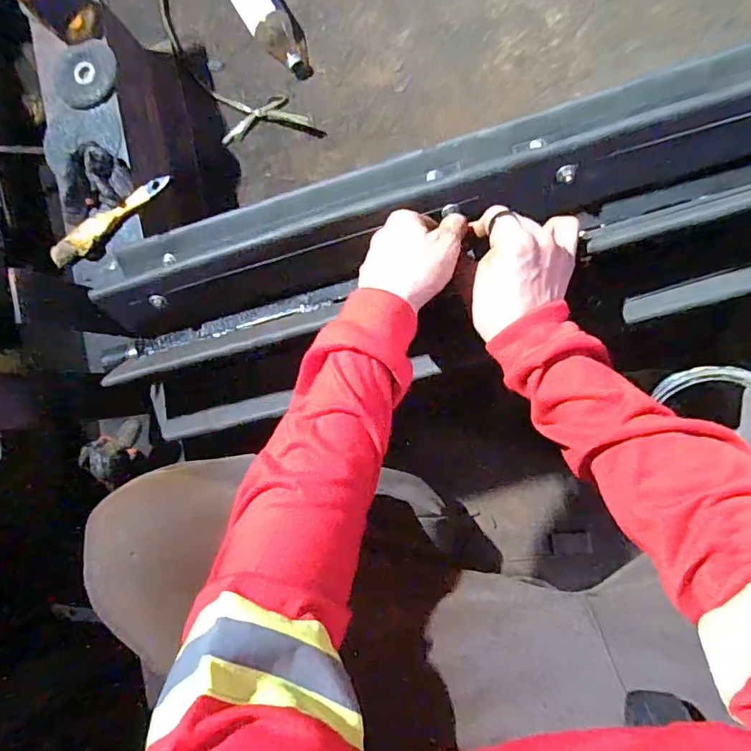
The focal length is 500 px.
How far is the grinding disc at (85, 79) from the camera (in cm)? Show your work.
Edge pixels: (87, 42), (87, 110)
Real size across the line of sight: about 8.4 cm
Apparent size = 110 - 42 = 68 px
Depth = focal length * real size / apparent size = 500 * 8.4 / 68 = 61.8 cm
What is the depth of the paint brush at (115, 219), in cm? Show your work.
Edge pixels: (56, 265), (170, 176)
Real size across the line of sight: about 17.2 cm
Apparent size = sqrt((170 - 56)^2 + (265 - 176)^2) = 145 px
Depth = focal length * real size / apparent size = 500 * 17.2 / 145 = 59.3 cm
